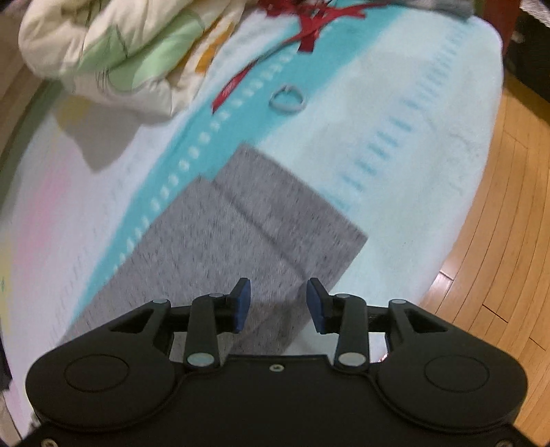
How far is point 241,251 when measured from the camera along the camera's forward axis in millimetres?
210

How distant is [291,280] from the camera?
194 millimetres

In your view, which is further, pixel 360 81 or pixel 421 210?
pixel 360 81

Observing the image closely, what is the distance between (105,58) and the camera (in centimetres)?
16.3

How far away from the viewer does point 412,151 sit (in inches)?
7.59

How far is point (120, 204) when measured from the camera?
10.91 inches

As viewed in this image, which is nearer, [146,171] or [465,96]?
[465,96]

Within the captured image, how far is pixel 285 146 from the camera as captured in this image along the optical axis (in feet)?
0.74

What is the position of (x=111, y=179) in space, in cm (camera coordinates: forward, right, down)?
(29.5, -23.6, -7.3)

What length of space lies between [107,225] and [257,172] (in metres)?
0.22

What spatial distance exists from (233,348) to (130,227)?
186mm

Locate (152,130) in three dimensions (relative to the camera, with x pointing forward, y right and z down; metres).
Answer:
(0.287, -0.169, -0.134)

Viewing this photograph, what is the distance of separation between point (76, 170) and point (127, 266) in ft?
0.88

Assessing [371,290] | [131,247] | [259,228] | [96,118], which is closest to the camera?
[371,290]

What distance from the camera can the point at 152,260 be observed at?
23.5 cm

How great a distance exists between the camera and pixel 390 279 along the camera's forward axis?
0.579 ft

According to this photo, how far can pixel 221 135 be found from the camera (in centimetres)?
25.1

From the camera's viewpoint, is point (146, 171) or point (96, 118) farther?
point (96, 118)

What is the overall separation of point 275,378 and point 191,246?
19.1cm

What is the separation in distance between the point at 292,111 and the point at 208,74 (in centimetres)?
14.0

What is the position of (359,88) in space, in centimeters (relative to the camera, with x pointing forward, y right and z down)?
(22.0, 7.9, -14.5)

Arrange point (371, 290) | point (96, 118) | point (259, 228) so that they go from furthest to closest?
point (96, 118) > point (259, 228) > point (371, 290)

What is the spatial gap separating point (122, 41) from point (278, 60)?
180 millimetres
